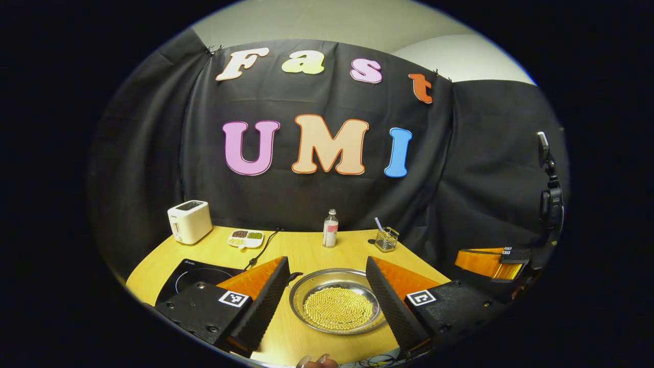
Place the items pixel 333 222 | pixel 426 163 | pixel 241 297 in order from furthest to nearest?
pixel 426 163 > pixel 333 222 > pixel 241 297

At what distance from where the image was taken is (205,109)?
0.599 meters

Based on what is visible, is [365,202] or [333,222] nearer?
[333,222]

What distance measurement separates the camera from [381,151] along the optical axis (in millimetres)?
766

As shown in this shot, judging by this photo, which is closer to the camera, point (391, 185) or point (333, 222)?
point (333, 222)

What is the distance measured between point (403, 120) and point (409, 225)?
0.711m

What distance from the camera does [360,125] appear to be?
2.348 ft

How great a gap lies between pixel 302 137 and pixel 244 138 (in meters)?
0.280

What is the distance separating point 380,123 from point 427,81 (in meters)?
0.550

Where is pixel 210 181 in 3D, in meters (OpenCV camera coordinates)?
(-0.610, -0.047, 0.693)

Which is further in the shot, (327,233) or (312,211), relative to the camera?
(312,211)

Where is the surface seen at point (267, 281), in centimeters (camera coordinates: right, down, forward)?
(-4.4, 7.7, 9.8)

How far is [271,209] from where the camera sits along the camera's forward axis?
30.19 inches

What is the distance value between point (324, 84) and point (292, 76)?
0.564 ft

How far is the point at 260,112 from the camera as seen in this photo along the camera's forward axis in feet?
2.126

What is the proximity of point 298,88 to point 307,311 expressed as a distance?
95.1 centimetres

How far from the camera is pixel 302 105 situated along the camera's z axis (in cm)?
66.2

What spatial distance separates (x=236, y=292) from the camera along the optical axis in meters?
0.075

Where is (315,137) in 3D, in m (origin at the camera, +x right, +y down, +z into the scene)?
(-0.055, -0.266, 0.704)

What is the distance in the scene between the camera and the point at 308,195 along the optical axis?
0.774 m

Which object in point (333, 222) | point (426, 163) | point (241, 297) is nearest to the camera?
point (241, 297)

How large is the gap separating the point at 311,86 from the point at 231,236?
871 millimetres

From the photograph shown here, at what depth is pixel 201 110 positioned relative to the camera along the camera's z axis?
23.44 inches
